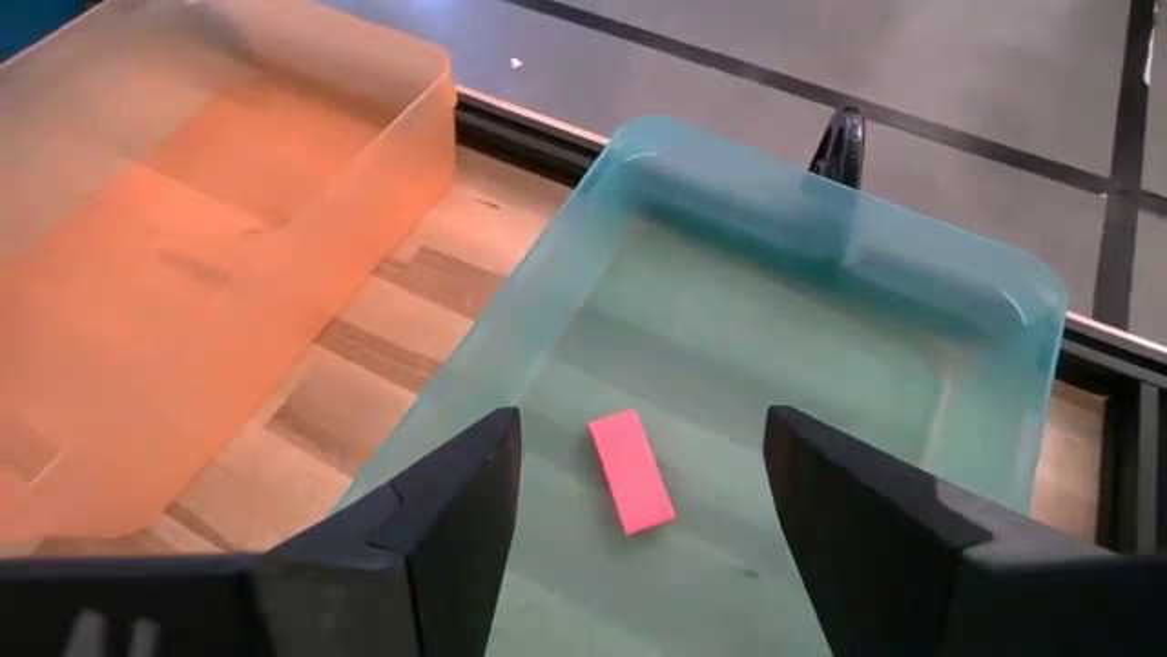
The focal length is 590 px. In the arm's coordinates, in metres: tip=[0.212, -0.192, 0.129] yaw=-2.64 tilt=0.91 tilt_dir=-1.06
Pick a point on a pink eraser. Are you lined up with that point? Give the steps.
Pink eraser: at (628, 469)
Going straight down, the gripper lands at: (627, 570)
Gap right in the image ≈ 0.001 m
Gap up in the image ≈ 0.037 m
Image right, in the arm's axes = (cos(yaw), sin(yaw)) = (cos(-2.64), sin(-2.64)) = (-0.877, -0.481)
Image up, in the arm's axes = (-sin(yaw), cos(yaw)) = (0.481, -0.877)
Move = gap right × image right + gap up × image up = 0.001 × (-0.877, -0.481) + 0.037 × (0.481, -0.877) = (0.017, -0.033) m
New position = tip + move = (0.212, -0.192) + (0.017, -0.033) = (0.229, -0.225) m
Distance to move = √(0.017² + (-0.033)²) = 0.037 m
Lined up (within 0.02 m)? 0.037 ≥ 0.02, so no
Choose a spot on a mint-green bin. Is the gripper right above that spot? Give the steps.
Mint-green bin: at (801, 312)
Going straight down, the gripper lands at: (627, 570)
Gap right in the image ≈ 0.088 m
Gap up in the image ≈ 0.117 m
Image right, in the arm's axes = (cos(yaw), sin(yaw)) = (cos(-2.64), sin(-2.64)) = (-0.877, -0.481)
Image up, in the arm's axes = (-sin(yaw), cos(yaw)) = (0.481, -0.877)
Move = gap right × image right + gap up × image up = 0.088 × (-0.877, -0.481) + 0.117 × (0.481, -0.877) = (-0.021, -0.145) m
New position = tip + move = (0.212, -0.192) + (-0.021, -0.145) = (0.191, -0.337) m
Distance to move = √((-0.021)² + (-0.145)²) = 0.147 m
Lined up (within 0.02 m)? 0.147 ≥ 0.02, so no
